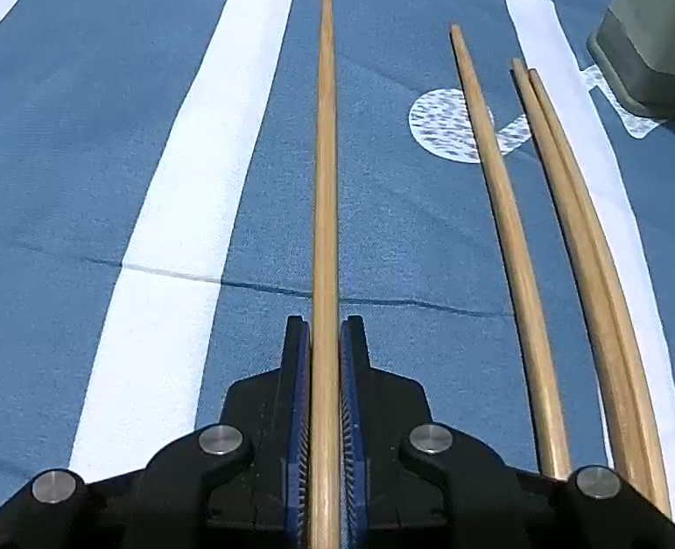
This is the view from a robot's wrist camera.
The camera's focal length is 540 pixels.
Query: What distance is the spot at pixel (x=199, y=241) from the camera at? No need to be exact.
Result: 15 centimetres
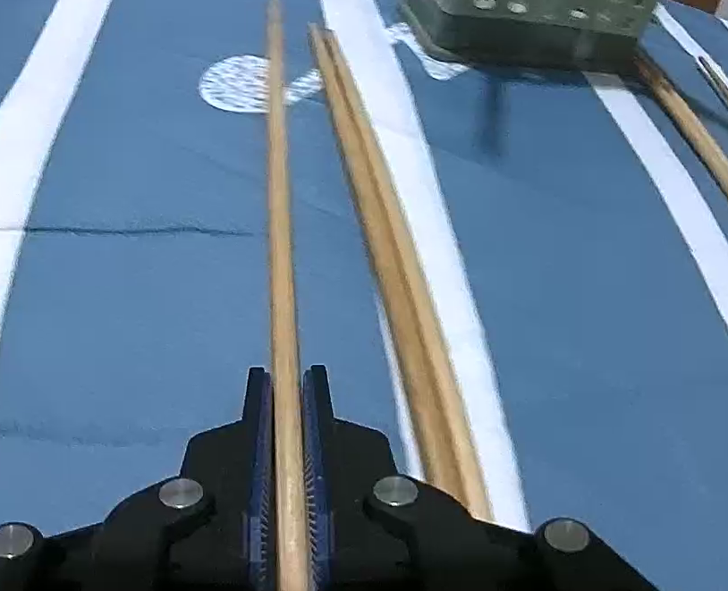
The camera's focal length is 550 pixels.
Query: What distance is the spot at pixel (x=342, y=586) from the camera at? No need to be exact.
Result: 7 centimetres
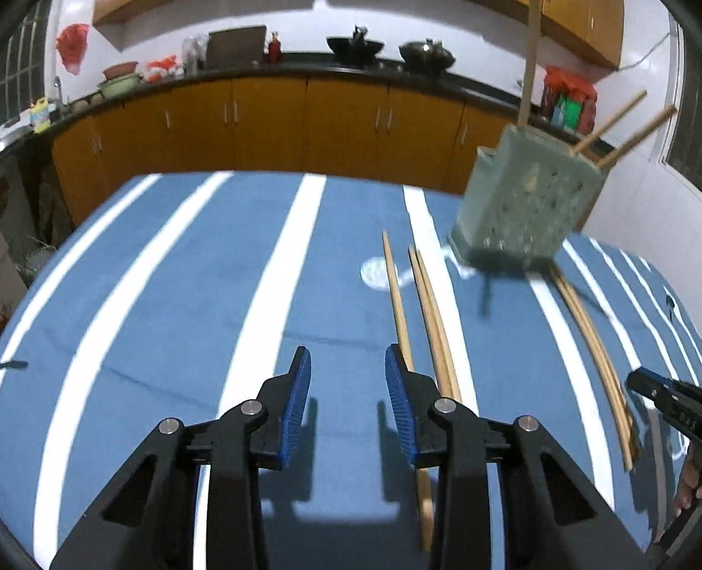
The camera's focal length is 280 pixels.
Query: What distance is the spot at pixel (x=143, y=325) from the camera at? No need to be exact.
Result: 17 centimetres
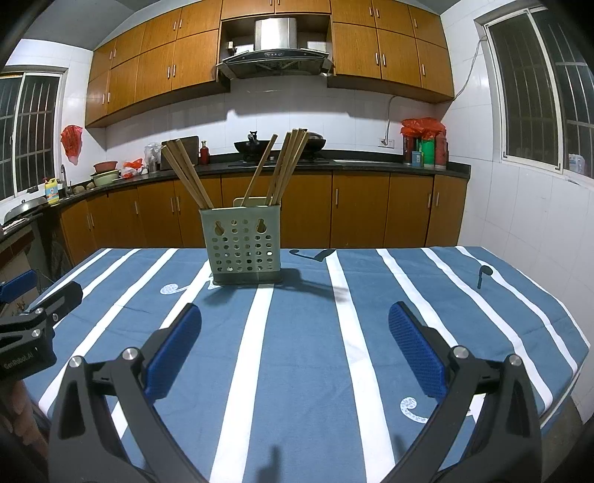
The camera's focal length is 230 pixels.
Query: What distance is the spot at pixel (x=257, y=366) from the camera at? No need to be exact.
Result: 24 centimetres
